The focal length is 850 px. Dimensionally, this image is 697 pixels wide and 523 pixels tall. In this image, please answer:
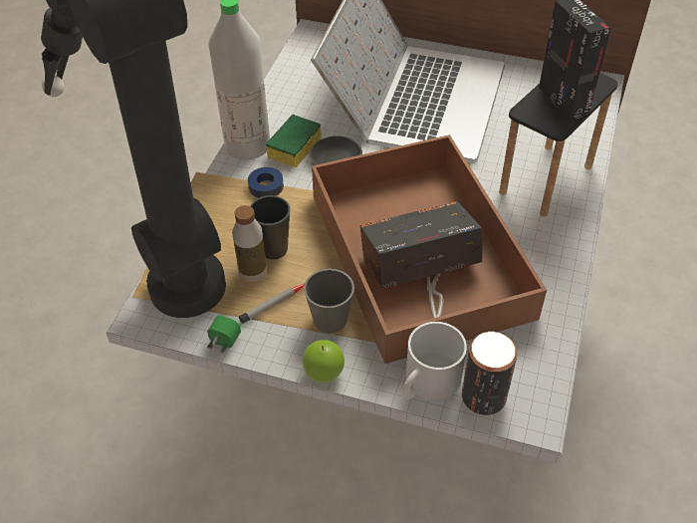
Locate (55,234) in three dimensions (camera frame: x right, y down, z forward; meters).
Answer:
(-0.885, -0.081, 2.566)

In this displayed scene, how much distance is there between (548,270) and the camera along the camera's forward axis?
55.63 inches

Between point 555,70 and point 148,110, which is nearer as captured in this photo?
point 148,110

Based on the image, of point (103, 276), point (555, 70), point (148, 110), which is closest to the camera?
point (148, 110)

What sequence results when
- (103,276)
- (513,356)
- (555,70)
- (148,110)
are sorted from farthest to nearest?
1. (103,276)
2. (555,70)
3. (513,356)
4. (148,110)

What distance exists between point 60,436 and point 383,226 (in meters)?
1.175

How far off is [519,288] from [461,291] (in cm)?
9.3

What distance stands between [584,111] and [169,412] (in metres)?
1.309

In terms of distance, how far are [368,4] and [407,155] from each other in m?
0.380

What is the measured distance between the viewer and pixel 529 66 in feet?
5.841

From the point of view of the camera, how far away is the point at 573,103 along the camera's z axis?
4.416ft

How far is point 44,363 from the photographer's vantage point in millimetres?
2262

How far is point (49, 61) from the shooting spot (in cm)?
146.0

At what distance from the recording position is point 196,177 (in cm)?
156.7

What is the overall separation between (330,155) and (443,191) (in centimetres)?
22.9

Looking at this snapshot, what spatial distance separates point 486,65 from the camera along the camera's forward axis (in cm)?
176.4

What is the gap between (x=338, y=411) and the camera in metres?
2.155

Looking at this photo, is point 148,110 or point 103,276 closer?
point 148,110

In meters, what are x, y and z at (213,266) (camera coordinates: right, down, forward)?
(-0.219, 0.008, 1.379)

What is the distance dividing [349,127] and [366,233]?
1.190 feet

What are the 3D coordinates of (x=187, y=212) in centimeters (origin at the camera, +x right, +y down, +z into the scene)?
(-23.2, -7.0, 122.4)

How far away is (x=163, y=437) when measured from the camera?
2.113 m

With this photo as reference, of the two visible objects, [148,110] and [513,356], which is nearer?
[148,110]
